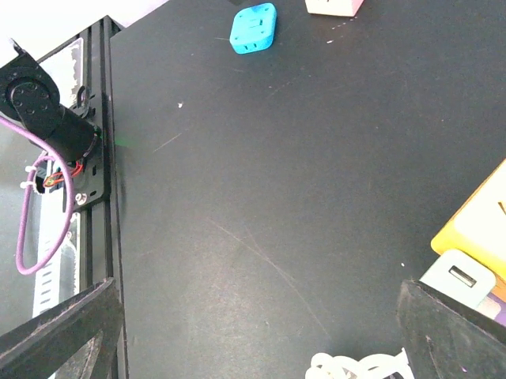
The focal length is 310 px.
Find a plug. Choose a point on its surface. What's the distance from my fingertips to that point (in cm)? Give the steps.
Where the fingertips would meet: pixel (258, 298), depth ≈ 9.6 cm
Plug: pixel (251, 35), depth ≈ 38.4 cm
Ahead = object depth - fingertip depth = 38.4 - 9.6 = 28.8 cm
Right of the fingertips ≈ 0.0 cm
Down from the fingertips ≈ -22.7 cm
Total distance = sqrt(ahead^2 + right^2 + down^2) = sqrt(28.8^2 + 0.0^2 + (-22.7)^2) = 36.7 cm
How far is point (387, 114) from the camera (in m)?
0.291
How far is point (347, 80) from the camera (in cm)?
32.3
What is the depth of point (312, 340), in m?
0.241
